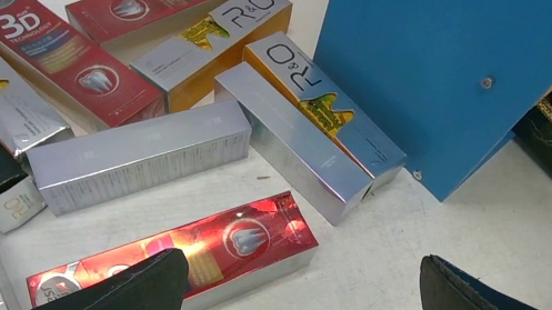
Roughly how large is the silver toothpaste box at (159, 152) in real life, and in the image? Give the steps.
True size ≈ 16.4 cm
Opposite edges: (37, 184), (250, 129)
Apparent size = √((250 - 37)² + (184 - 129)²) = 220 px
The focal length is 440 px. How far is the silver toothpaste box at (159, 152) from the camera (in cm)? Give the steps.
Distance = focal length · true size / apparent size = 440 · 16.4 / 220 = 32.8 cm
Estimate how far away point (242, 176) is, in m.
0.399
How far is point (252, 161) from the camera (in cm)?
40.9
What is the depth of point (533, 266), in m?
0.423
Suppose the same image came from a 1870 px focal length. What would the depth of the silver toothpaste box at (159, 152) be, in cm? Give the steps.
Distance = focal length · true size / apparent size = 1870 · 16.4 / 220 = 139.4 cm
